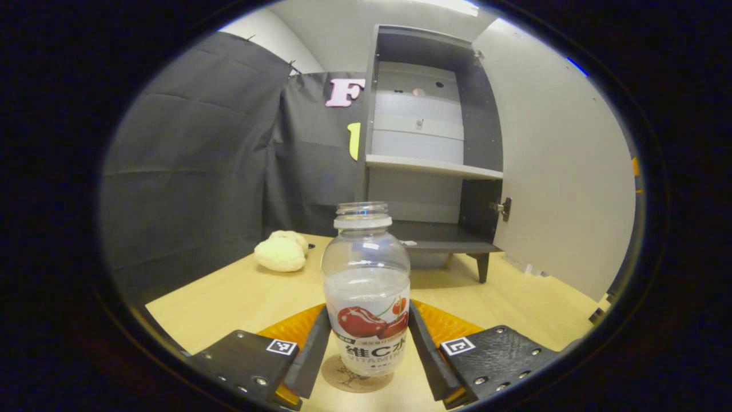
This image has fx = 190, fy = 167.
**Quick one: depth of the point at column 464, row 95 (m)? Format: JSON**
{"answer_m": 0.533}

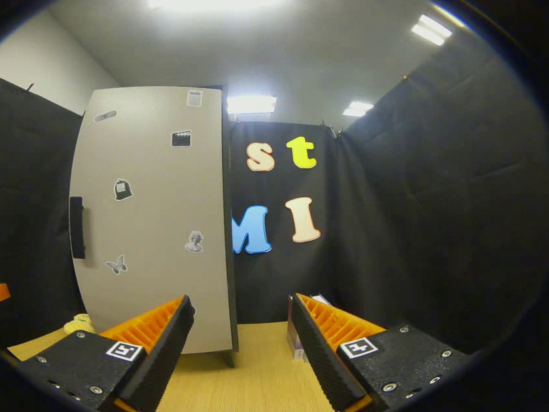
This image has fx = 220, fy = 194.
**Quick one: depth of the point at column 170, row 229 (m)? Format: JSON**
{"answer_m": 0.378}

